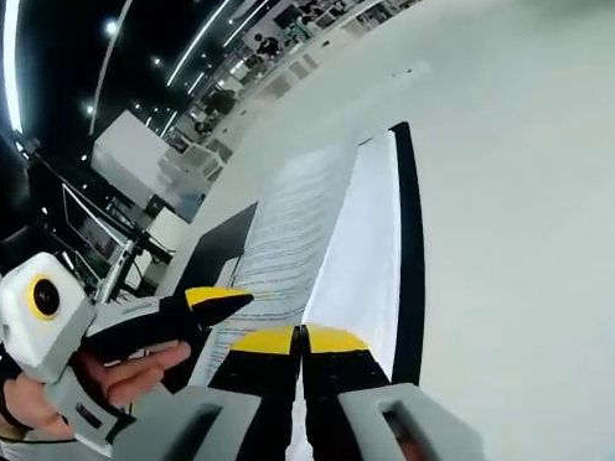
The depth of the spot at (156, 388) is 29.5 centimeters.
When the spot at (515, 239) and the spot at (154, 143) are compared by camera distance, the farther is the spot at (154, 143).
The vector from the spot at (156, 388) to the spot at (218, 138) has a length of 294.5 centimeters.
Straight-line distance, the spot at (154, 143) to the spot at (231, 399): 504.1 centimeters.
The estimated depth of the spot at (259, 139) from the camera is 74.4 centimeters.
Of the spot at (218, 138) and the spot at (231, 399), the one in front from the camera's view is the spot at (231, 399).
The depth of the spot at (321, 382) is 6.8 centimeters.
